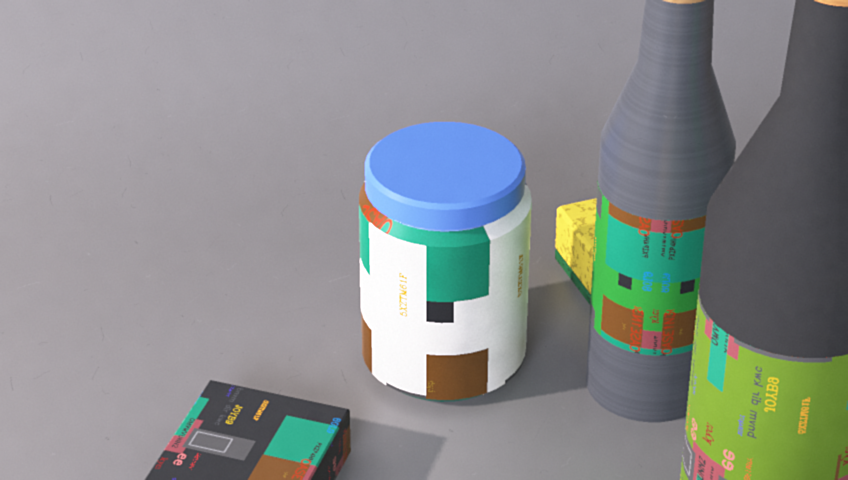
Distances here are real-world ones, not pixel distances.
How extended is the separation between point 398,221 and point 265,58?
0.353 m

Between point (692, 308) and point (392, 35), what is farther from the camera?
point (392, 35)

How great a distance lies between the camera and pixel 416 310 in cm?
91.2

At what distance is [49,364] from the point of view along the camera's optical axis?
0.971 meters

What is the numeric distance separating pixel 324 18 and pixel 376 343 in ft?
1.234

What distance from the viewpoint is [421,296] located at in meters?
0.906

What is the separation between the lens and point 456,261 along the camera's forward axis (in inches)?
35.17

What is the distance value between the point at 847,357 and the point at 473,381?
0.242 metres

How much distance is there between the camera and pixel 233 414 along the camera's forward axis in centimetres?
89.8

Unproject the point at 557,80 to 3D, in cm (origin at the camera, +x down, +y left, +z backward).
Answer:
(-9.6, -8.1, -119.8)

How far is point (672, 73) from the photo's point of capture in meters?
0.843

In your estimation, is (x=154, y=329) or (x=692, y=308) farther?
(x=154, y=329)

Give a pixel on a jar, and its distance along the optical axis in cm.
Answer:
(444,260), 89.3 cm

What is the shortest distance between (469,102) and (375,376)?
0.893 ft

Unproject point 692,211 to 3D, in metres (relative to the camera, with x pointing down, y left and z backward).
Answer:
(-0.012, -0.118, -0.868)

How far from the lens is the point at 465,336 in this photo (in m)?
0.919

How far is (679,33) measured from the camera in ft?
2.734

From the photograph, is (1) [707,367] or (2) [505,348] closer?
(1) [707,367]
